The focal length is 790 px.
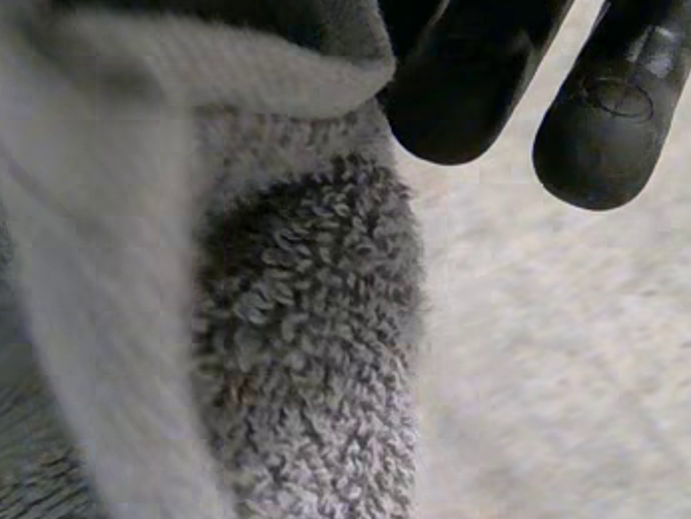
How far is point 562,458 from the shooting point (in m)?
0.70

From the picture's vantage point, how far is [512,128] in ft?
2.26

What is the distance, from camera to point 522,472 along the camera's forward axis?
0.72 metres

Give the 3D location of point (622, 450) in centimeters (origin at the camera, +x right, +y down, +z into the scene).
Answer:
(23.7, 16.3, 68.4)

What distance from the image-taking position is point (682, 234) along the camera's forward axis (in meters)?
0.65

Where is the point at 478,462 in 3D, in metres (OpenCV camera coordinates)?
(0.121, 0.184, 0.733)

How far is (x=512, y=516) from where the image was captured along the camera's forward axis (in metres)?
0.73

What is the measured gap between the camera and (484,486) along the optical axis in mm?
733

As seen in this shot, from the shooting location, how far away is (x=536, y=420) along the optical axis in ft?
2.33

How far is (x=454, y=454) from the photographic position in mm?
740

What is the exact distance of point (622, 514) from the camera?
2.264 ft
